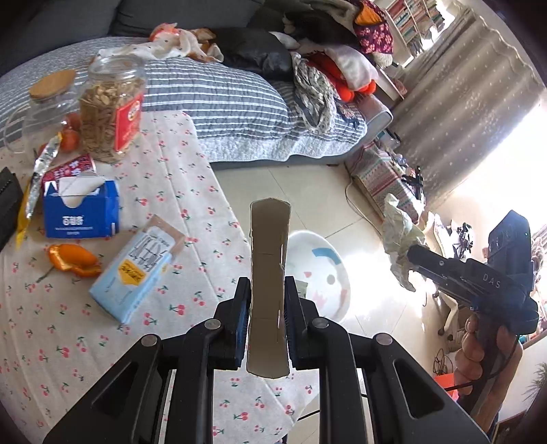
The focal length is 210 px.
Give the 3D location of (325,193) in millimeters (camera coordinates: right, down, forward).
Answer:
(317, -197, 1096)

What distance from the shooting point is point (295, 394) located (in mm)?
222

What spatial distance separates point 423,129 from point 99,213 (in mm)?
2533

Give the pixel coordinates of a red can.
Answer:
(68, 167)

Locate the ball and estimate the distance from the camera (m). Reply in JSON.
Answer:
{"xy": [398, 236], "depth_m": 0.168}

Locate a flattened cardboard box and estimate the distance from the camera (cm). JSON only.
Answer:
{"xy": [268, 273], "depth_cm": 10.6}

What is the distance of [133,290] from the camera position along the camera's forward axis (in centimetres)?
16.8

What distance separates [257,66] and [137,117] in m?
0.49

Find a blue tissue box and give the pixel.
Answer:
[80,212]

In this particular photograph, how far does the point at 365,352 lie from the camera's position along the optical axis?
0.06 metres

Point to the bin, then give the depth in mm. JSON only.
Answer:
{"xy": [328, 270], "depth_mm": 435}

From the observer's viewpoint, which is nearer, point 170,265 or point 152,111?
point 170,265

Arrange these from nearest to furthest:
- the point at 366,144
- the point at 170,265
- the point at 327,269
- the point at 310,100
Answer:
the point at 170,265 → the point at 327,269 → the point at 310,100 → the point at 366,144

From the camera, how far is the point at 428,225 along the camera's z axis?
134.8 centimetres

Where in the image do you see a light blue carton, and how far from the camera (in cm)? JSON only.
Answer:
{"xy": [137, 273], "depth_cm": 17.8}

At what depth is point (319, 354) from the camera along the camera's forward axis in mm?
65

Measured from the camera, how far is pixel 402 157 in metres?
1.38

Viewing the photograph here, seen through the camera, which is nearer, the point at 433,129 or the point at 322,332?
the point at 322,332

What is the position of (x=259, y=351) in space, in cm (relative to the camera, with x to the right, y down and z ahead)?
(-0.4, 5.8, 8.9)

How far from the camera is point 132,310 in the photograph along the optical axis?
0.17 meters

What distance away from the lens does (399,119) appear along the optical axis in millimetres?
1727

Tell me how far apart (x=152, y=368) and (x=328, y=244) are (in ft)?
1.35

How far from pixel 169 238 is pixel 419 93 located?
258.9cm
